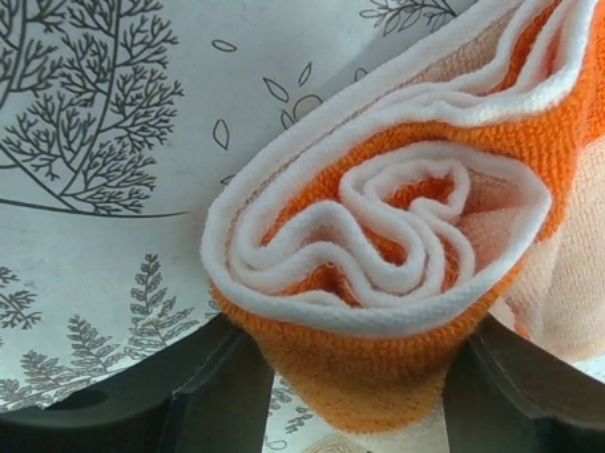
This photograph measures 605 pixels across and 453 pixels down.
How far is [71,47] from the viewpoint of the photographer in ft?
0.311

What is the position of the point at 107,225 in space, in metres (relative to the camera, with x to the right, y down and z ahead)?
(-0.038, 0.000, 0.118)

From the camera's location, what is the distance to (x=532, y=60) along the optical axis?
0.113 m

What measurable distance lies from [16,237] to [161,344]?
4.8cm

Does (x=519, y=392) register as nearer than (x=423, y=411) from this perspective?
Yes

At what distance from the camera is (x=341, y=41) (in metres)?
0.116

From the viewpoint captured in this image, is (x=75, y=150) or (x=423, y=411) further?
(x=423, y=411)

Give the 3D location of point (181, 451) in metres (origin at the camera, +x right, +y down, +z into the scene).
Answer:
(-0.015, 0.028, 0.073)

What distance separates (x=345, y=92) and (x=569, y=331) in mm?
144

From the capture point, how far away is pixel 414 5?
11.8 centimetres

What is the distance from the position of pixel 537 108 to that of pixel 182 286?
0.088 metres

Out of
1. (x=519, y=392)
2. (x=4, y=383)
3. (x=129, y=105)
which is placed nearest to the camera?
(x=519, y=392)

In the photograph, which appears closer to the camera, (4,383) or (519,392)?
(519,392)

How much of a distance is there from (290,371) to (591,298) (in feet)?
0.437

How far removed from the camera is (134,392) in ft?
0.260

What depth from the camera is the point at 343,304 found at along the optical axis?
0.364 feet

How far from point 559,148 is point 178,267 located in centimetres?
8.8

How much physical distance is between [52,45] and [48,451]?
0.068 m

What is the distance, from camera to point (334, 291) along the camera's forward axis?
116 mm

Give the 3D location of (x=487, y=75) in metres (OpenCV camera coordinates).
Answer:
(0.039, -0.032, 0.116)

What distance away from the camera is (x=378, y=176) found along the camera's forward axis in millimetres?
118

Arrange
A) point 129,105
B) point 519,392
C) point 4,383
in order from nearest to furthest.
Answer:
1. point 519,392
2. point 129,105
3. point 4,383

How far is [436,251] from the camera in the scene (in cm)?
11.2
